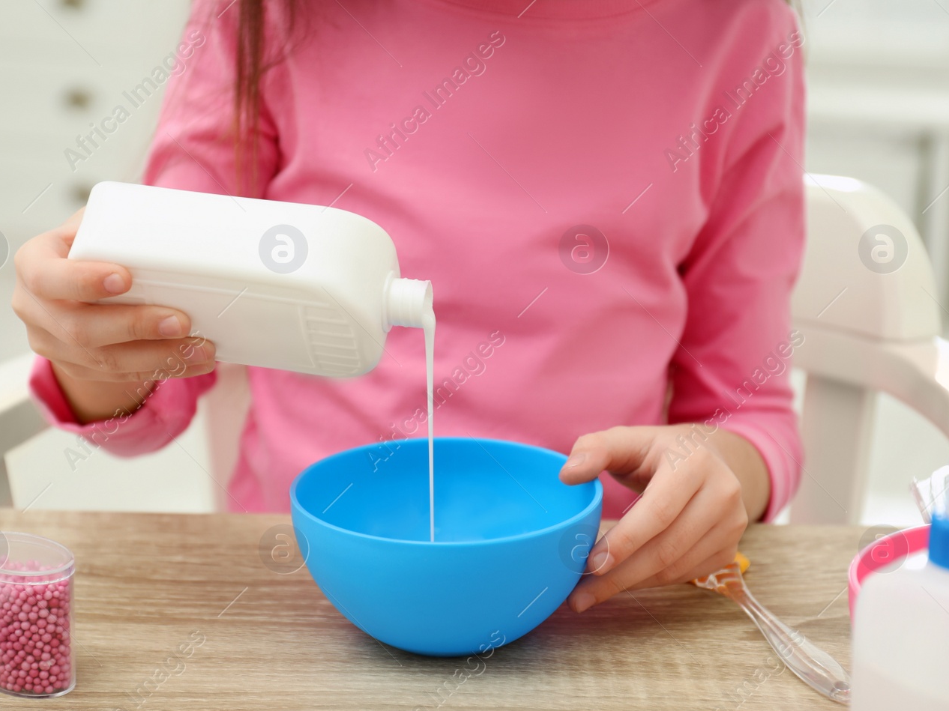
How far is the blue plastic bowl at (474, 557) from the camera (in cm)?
53.0
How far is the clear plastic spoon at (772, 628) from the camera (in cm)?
55.6
